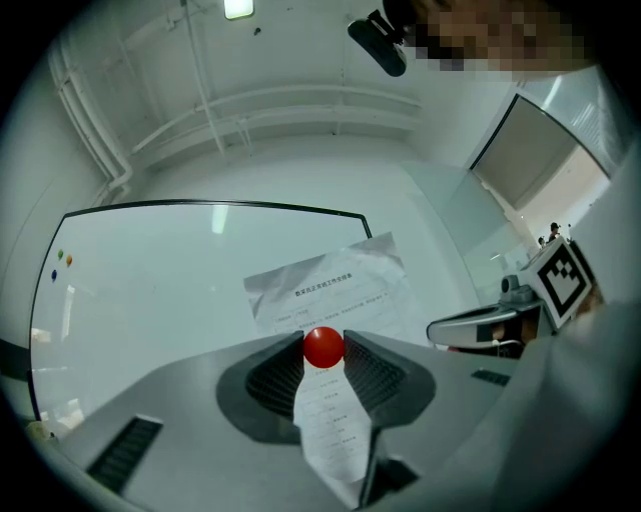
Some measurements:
The camera sees the spot at pixel (x=402, y=156) at a depth of 153 centimeters.
Between the spot at pixel (x=365, y=180) and the spot at pixel (x=361, y=376), the more distant from the lens is the spot at pixel (x=365, y=180).
Of the spot at pixel (x=191, y=185) and the spot at pixel (x=186, y=217), the more remote from the camera is the spot at pixel (x=191, y=185).
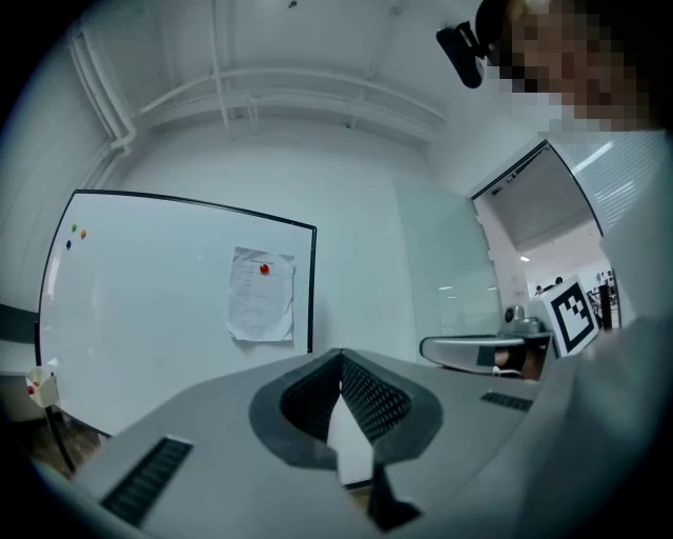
The camera sees the spot at pixel (x=386, y=243) at a depth of 121 centimeters.
Between the spot at pixel (x=432, y=153) and the spot at pixel (x=236, y=274), the more distant from the lens is the spot at pixel (x=432, y=153).
Of the spot at pixel (x=410, y=136) and the spot at pixel (x=282, y=305), the more remote from the camera is the spot at pixel (x=410, y=136).
